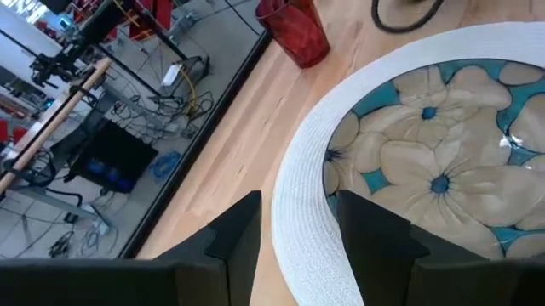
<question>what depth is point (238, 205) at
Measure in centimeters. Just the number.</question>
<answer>9.1</answer>
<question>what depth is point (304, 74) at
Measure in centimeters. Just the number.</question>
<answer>46.6</answer>
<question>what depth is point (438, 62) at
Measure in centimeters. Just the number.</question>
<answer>29.2</answer>
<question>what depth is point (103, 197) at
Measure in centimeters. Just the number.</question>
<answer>270.3</answer>
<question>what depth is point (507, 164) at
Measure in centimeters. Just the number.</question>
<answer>22.1</answer>
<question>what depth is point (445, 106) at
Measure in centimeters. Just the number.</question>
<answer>27.8</answer>
